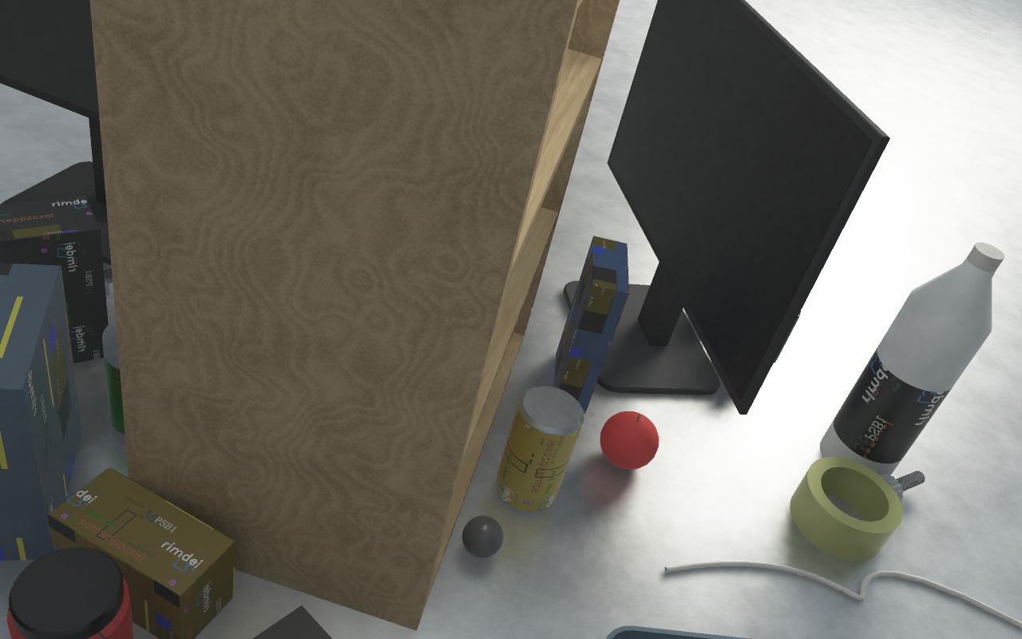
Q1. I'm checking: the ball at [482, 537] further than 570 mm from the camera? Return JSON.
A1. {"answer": true}

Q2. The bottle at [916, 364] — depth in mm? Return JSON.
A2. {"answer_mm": 941}

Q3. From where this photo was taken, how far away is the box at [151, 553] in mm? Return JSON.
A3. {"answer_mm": 691}

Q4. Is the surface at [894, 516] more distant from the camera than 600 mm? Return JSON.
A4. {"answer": true}

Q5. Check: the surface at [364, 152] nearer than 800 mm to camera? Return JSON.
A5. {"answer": true}

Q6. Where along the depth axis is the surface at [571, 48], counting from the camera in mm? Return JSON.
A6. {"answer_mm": 890}

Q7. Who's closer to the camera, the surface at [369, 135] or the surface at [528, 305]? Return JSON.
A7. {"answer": "surface at [369, 135]"}

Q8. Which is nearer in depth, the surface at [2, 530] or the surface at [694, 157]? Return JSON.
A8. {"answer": "surface at [2, 530]"}

